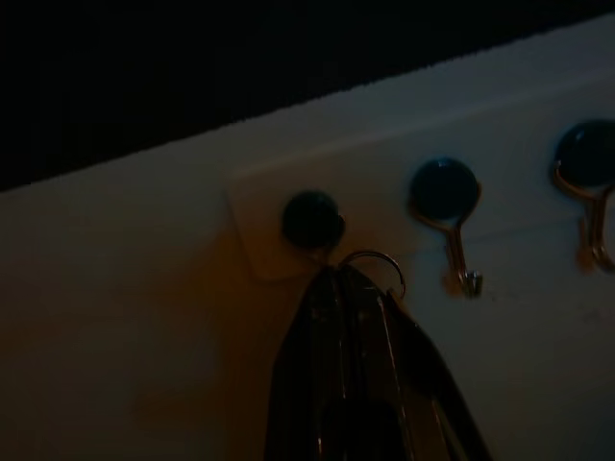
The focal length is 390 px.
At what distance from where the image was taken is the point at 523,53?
0.417 feet

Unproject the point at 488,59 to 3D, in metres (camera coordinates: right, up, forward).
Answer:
(0.060, 0.058, 0.129)

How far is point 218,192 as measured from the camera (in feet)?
0.468

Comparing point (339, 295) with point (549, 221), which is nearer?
point (339, 295)

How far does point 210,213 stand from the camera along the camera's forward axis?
0.470ft

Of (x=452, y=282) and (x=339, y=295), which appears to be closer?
(x=339, y=295)

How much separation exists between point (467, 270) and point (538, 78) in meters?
0.067

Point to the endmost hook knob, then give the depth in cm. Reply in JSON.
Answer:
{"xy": [312, 217], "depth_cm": 13.6}

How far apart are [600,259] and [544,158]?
40 mm

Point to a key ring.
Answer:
[377,262]

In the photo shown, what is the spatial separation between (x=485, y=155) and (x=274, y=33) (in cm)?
8.7

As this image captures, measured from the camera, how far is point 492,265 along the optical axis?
0.442 feet

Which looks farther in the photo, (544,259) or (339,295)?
(544,259)

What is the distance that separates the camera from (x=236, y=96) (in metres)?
0.145

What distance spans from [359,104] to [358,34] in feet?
0.084

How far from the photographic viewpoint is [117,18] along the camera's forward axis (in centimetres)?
14.7

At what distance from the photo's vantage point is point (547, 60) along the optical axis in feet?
0.412

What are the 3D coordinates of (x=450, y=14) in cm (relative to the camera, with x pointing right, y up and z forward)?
(4.8, 7.4, 13.2)

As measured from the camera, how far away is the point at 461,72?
0.131m
